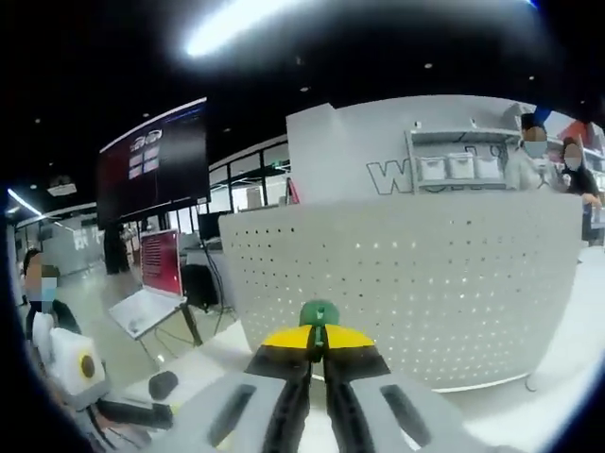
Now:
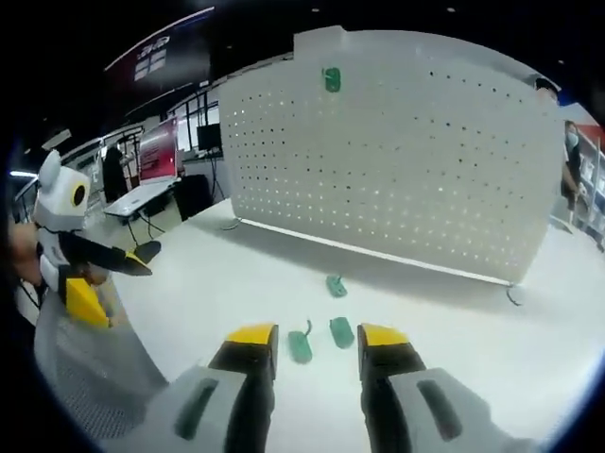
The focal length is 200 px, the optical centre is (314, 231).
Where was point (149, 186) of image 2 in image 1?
[153, 296]
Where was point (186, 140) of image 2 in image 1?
[188, 225]
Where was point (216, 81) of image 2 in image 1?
[212, 165]
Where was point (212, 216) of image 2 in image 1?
[226, 347]
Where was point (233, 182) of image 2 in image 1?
[248, 325]
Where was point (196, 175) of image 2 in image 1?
[198, 264]
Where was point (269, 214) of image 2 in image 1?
hidden
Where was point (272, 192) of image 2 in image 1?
hidden
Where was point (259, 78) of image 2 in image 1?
[266, 224]
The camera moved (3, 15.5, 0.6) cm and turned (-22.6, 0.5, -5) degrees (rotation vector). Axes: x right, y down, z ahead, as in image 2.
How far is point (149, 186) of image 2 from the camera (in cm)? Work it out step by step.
Same point in image 1: (153, 296)
Lens distortion: too large to triangulate
Estimated depth ≈ 58.5 cm
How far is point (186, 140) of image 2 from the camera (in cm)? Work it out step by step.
Same point in image 1: (188, 225)
Lens distortion: too large to triangulate
Estimated depth ≈ 420.6 cm
